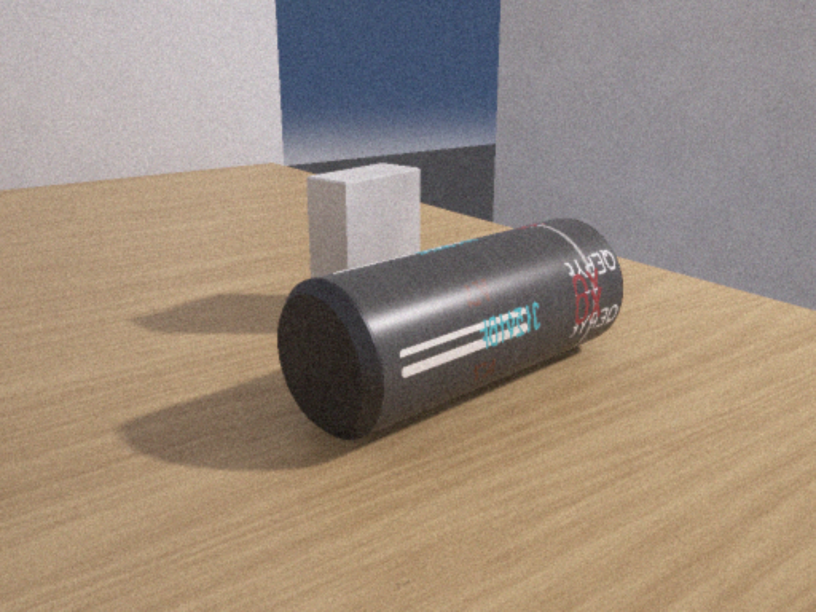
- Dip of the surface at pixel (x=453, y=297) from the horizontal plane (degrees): 48
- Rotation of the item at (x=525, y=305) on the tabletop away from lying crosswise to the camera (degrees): 42
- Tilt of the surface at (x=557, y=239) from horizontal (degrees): 24
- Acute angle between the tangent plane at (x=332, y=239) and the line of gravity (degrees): 0
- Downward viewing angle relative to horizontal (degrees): 19
